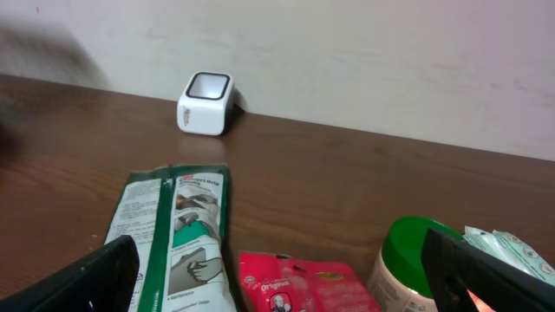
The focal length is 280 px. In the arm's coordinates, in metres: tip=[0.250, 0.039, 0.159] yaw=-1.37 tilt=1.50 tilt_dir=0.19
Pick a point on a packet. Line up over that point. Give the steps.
Packet: pixel (170, 212)
Spot straight below the gripper: below the picture
Error right in the picture: about -0.106 m
Error up in the picture: about 0.173 m
Picture right, in the arm's axes = (cos(yaw), sin(yaw)) = (cos(-1.37), sin(-1.37)) = (0.199, -0.980)
Picture up, in the arm's axes = (-sin(yaw), cos(yaw)) = (0.980, 0.199)
Move = error right * picture right + error up * picture up = -0.106 * (0.199, -0.980) + 0.173 * (0.980, 0.199) = (0.148, 0.138) m
Goal = tip + move = (0.250, 0.039) + (0.148, 0.138) = (0.398, 0.177) m
Distance to move = sqrt(0.148^2 + 0.138^2) = 0.202 m
Lined up before the move (within 0.02 m)? 0.202 >= 0.02, so no
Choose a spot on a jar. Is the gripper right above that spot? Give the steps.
Jar: pixel (397, 285)
Spot straight below the gripper: below the picture
Error right in the picture: about 0.103 m
Error up in the picture: about 0.076 m
Picture right, in the arm's axes = (cos(yaw), sin(yaw)) = (cos(-1.37), sin(-1.37)) = (0.199, -0.980)
Picture up, in the arm's axes = (-sin(yaw), cos(yaw)) = (0.980, 0.199)
Move = error right * picture right + error up * picture up = 0.103 * (0.199, -0.980) + 0.076 * (0.980, 0.199) = (0.095, -0.086) m
Goal = tip + move = (0.250, 0.039) + (0.095, -0.086) = (0.345, -0.047) m
Distance to move = sqrt(0.095^2 + (-0.086)^2) = 0.128 m
Lined up (within 0.02 m)? 0.128 >= 0.02, so no
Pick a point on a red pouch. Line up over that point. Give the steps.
Red pouch: pixel (290, 285)
Spot straight below the gripper: below the picture
Error right in the picture: about 0.021 m
Error up in the picture: about 0.084 m
Picture right, in the arm's axes = (cos(yaw), sin(yaw)) = (cos(-1.37), sin(-1.37)) = (0.199, -0.980)
Picture up, in the arm's axes = (-sin(yaw), cos(yaw)) = (0.980, 0.199)
Move = error right * picture right + error up * picture up = 0.021 * (0.199, -0.980) + 0.084 * (0.980, 0.199) = (0.086, -0.004) m
Goal = tip + move = (0.250, 0.039) + (0.086, -0.004) = (0.336, 0.035) m
Distance to move = sqrt(0.086^2 + (-0.004)^2) = 0.086 m
Lined up before the move (within 0.02 m)? 0.086 >= 0.02, so no
